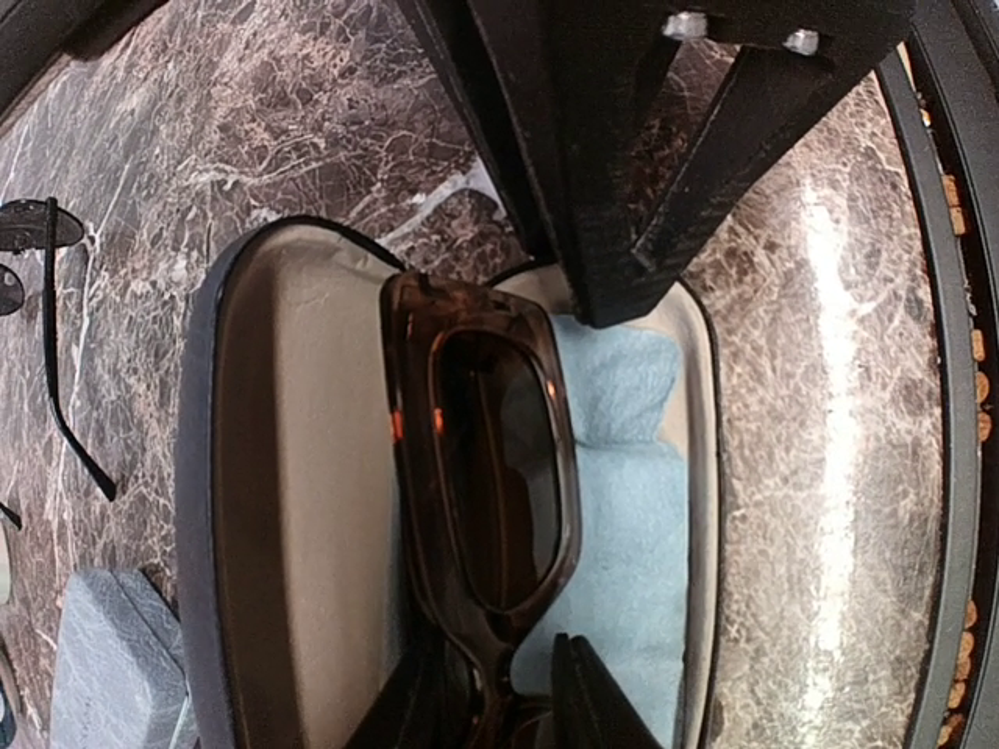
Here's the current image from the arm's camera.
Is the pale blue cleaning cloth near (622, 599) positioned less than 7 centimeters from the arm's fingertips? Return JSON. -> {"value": true}
